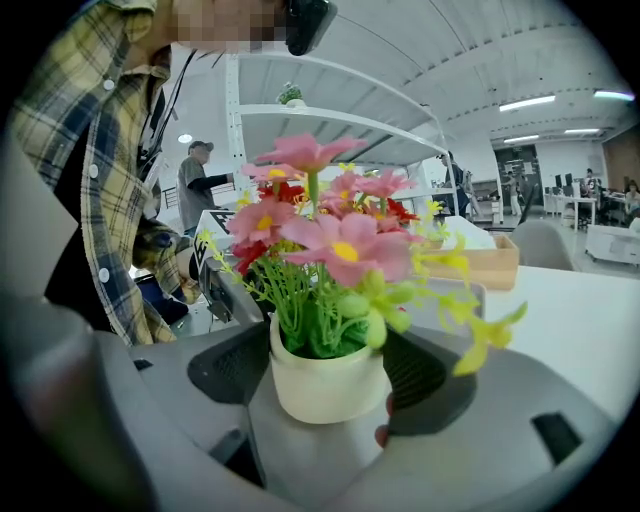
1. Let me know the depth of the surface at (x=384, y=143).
Somewhere near 94.4 centimetres.
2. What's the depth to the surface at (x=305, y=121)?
It's about 57.3 centimetres away.
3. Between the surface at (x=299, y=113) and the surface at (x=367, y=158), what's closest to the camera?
The surface at (x=299, y=113) is closest.
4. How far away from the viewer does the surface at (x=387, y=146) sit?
Looks like 100.6 centimetres.
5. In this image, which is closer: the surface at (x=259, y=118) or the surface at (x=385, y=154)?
The surface at (x=259, y=118) sits closer.
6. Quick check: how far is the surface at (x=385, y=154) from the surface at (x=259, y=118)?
Roughly 116.3 centimetres in a straight line.
